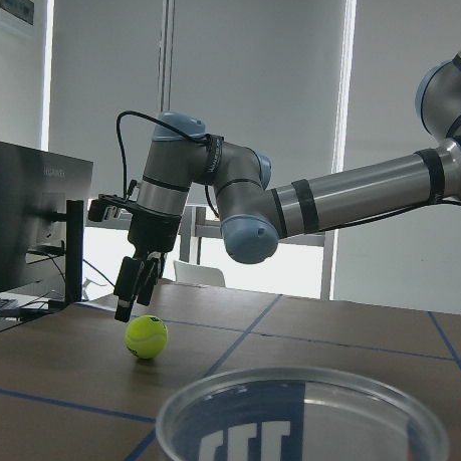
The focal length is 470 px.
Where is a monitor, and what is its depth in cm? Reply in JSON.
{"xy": [30, 196], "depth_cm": 106.0}
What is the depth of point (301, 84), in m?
2.58
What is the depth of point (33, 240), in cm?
109.5
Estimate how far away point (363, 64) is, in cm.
248.2
